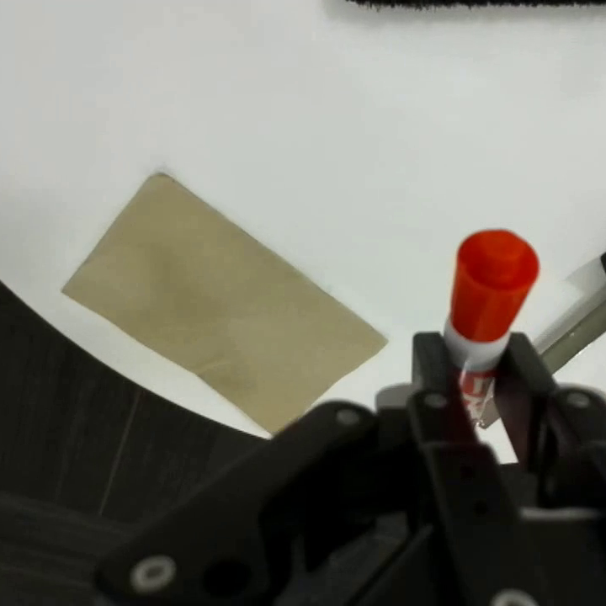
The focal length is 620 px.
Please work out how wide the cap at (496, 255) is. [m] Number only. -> 0.016
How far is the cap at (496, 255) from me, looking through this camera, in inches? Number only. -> 5.1
